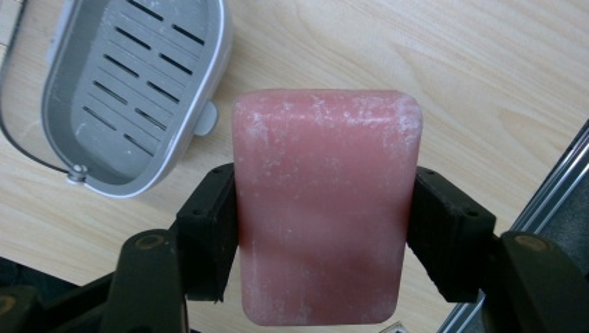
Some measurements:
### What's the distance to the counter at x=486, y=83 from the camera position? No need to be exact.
I'd say 199 mm.

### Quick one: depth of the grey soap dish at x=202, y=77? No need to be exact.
It's 140 mm away.

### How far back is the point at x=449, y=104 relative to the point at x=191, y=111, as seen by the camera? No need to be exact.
Around 59 mm, I think.

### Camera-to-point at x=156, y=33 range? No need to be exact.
I'd say 159 mm.

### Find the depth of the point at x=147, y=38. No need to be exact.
Roughly 160 mm from the viewpoint.

